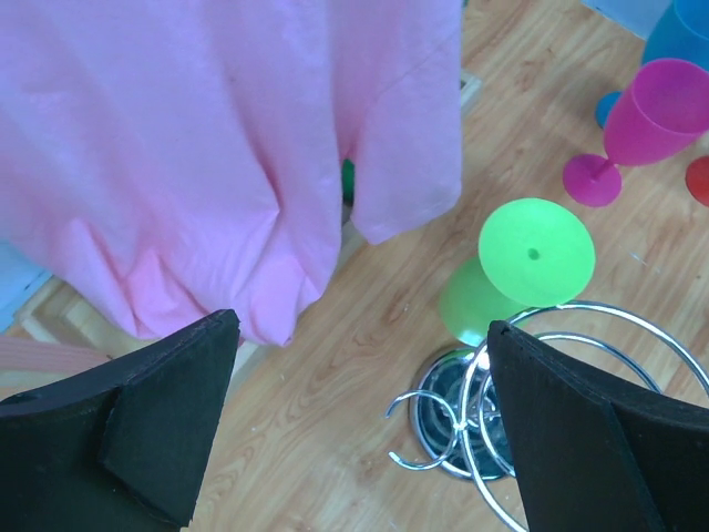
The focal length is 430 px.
Query: Compare the depth of the point at <100, 104> and the point at <640, 303>; which is closer to the camera?
Result: the point at <100, 104>
Query: Between the point at <195, 39> and the point at <68, 215>, which is at greater depth?
Result: the point at <68, 215>
Query: If I'm looking through this camera, how far away is the point at <185, 510>?
Result: 11 centimeters
Query: Checking: how far is the point at <100, 104> from the point at <68, 215>?
Result: 19 centimeters
